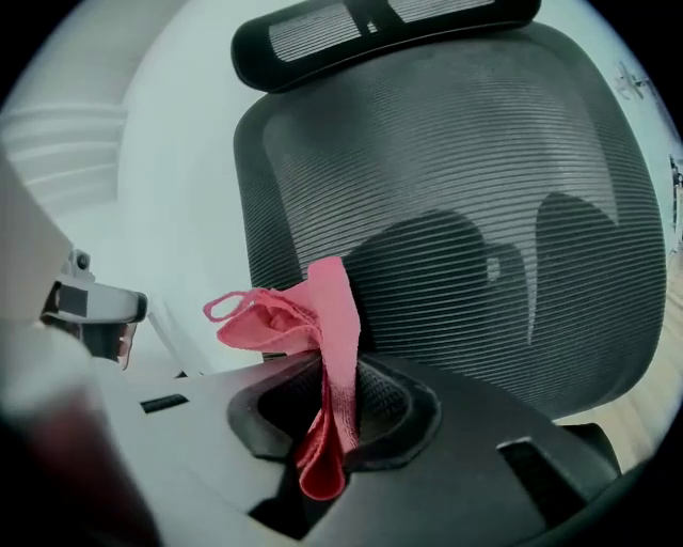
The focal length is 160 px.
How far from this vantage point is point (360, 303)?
13.3cm

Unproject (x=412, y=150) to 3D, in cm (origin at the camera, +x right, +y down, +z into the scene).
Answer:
(5.5, -9.3, 10.2)

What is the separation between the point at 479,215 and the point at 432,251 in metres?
0.041

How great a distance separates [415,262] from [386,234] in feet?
0.095

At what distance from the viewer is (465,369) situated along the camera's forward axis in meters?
0.098

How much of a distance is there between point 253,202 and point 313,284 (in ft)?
0.488

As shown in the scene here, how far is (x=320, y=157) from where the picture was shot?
14.1 centimetres

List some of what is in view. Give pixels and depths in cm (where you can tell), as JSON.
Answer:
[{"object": "mesh backrest", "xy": [458, 213]}, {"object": "headrest", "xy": [374, 26]}, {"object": "pink cloth", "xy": [311, 319], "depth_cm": 10.3}]

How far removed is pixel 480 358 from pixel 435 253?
0.268 feet

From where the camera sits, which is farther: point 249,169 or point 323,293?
point 249,169

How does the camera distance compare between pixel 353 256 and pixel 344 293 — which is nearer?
pixel 344 293

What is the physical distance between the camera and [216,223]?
32.3 cm

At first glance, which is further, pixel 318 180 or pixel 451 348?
pixel 318 180

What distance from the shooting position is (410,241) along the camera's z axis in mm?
107

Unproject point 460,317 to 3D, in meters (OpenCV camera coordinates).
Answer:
(0.080, 0.032, 0.092)

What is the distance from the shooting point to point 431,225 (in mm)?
100

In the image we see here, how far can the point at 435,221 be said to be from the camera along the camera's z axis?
99 millimetres

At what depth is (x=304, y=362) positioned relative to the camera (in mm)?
81
